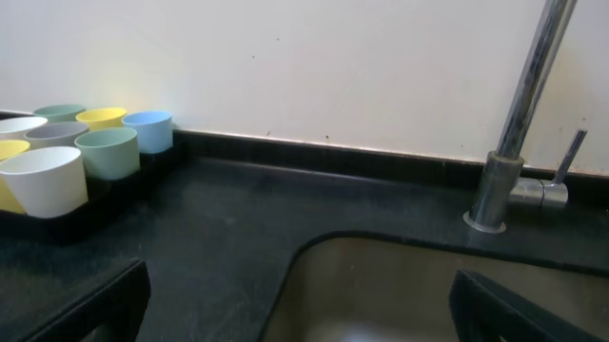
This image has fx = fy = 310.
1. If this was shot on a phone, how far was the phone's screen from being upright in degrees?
28
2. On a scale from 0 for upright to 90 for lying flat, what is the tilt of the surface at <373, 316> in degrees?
81
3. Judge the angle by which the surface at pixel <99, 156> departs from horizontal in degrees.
84
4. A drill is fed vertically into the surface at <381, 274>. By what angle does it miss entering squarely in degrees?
32
